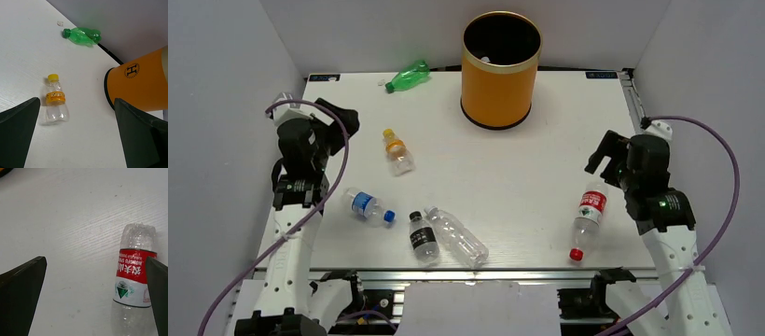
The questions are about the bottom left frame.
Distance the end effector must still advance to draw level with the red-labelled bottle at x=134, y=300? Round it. Looks like 3cm.
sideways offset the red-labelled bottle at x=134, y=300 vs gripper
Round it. That's 5cm to the right.
